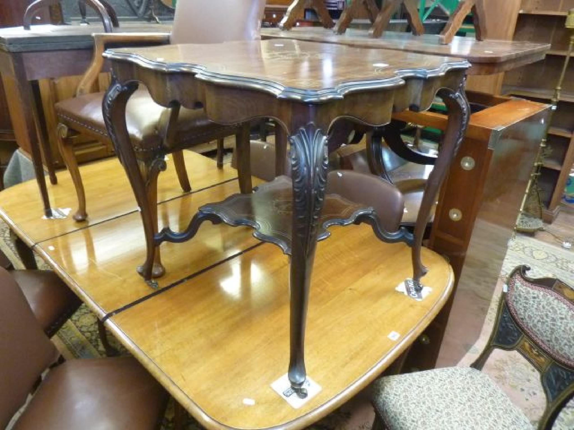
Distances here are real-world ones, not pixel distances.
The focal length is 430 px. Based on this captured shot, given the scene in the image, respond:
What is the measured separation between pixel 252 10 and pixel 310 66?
0.79m

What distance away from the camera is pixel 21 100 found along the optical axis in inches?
52.1

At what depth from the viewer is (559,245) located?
7.92 ft

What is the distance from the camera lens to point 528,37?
2.63m

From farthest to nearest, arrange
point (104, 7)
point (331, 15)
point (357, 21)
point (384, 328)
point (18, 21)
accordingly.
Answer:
point (331, 15) → point (357, 21) → point (18, 21) → point (104, 7) → point (384, 328)

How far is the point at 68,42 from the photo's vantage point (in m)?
1.39

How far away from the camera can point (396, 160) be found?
1.96 m

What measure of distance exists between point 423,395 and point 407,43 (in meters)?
1.02

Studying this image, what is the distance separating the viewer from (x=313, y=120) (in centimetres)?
61

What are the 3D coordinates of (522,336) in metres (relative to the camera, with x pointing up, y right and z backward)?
(-0.28, 0.54, -0.99)

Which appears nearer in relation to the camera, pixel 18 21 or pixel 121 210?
pixel 121 210

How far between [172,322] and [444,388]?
63 centimetres

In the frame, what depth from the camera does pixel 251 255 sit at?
1.30 metres

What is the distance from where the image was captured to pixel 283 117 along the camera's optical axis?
0.64 m

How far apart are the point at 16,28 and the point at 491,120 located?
1647mm

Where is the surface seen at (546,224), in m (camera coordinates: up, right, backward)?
(-0.06, 1.62, -2.67)

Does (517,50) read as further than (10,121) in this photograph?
No

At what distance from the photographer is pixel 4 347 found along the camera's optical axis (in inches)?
33.5

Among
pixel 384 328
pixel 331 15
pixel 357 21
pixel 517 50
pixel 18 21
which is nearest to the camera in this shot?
pixel 384 328

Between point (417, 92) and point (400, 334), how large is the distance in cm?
55

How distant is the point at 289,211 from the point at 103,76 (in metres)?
1.86

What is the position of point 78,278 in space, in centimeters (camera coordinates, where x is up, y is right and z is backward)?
(-17, -57, -116)

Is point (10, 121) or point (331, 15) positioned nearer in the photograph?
point (10, 121)
